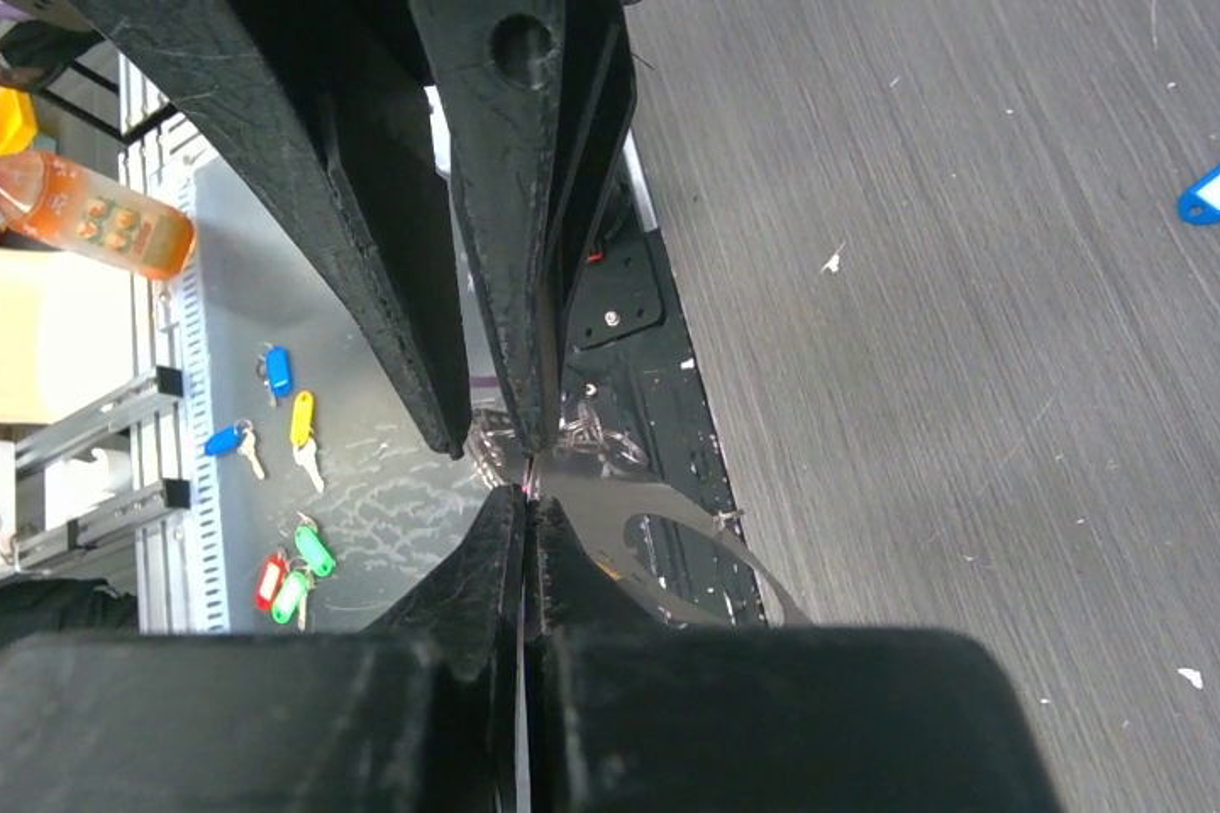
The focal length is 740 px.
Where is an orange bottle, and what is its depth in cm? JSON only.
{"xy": [61, 204], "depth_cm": 63.7}
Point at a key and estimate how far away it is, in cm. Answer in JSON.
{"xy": [246, 432], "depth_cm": 67.6}
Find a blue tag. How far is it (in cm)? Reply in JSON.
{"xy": [1205, 207], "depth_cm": 37.1}
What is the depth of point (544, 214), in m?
0.109
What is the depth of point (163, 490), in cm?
68.2
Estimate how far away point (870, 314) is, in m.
0.443
